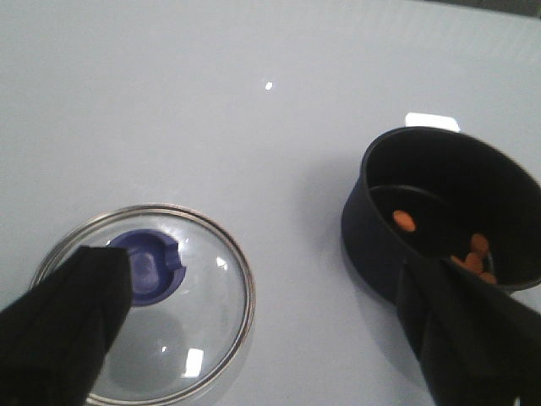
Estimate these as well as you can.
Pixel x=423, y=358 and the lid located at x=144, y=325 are 28 cm apart.
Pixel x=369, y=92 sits 57 cm from the camera.
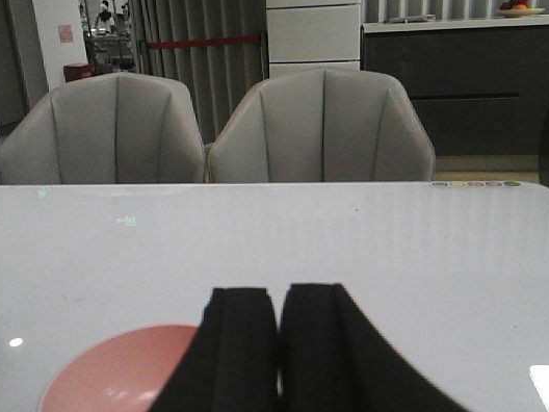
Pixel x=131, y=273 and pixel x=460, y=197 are 49 cm apart.
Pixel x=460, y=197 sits 78 cm from the camera.
